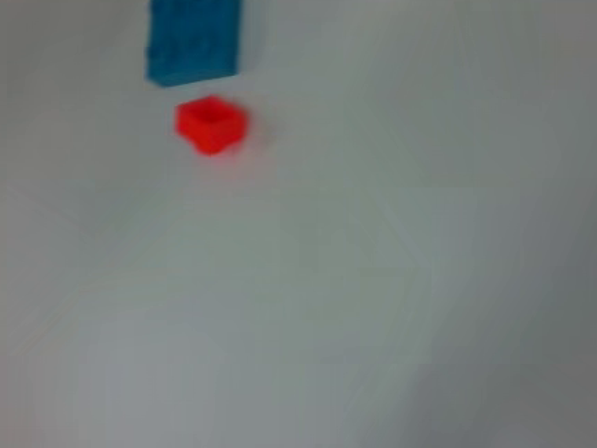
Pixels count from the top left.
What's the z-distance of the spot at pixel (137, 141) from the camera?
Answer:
Roughly 29.9 centimeters from the viewpoint.
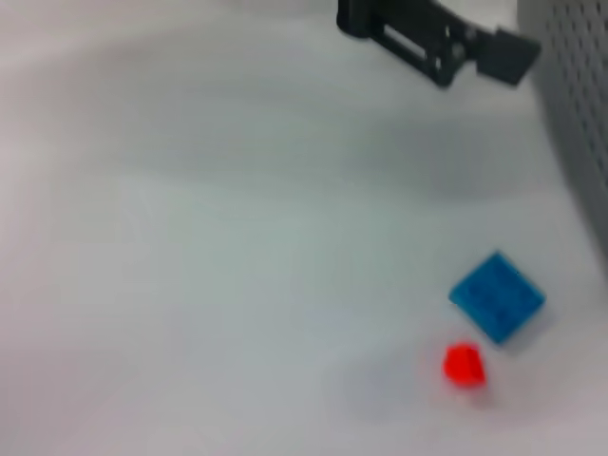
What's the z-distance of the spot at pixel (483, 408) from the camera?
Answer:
Roughly 26.6 centimeters from the viewpoint.
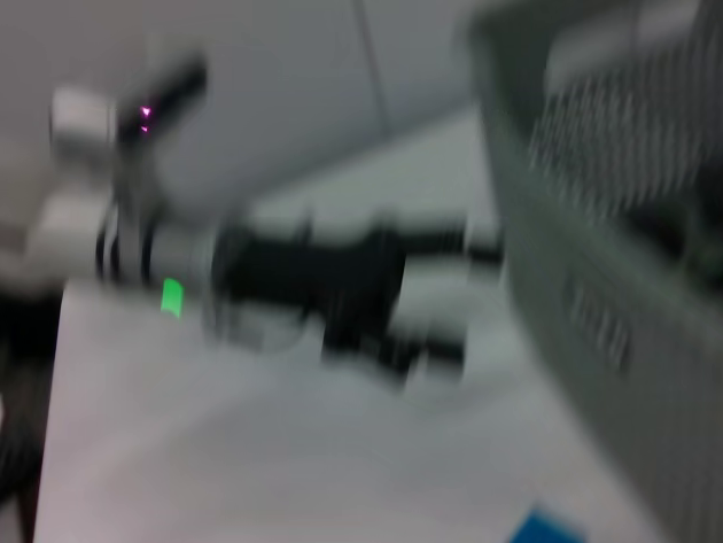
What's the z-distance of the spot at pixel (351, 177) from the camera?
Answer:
Roughly 84.4 centimeters from the viewpoint.
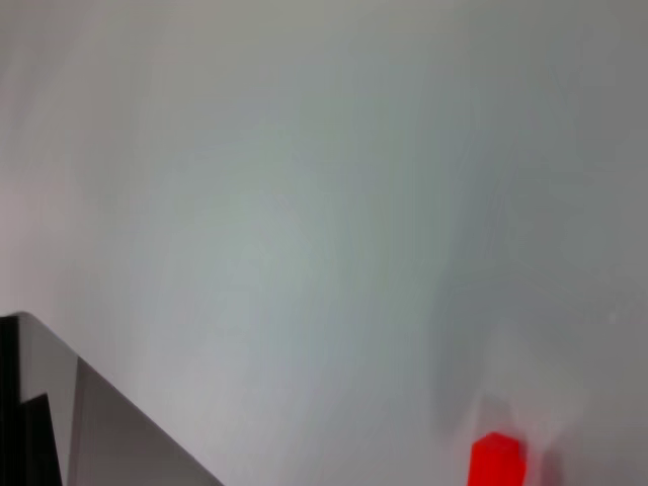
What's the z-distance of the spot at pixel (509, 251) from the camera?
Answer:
Roughly 20.5 centimeters from the viewpoint.
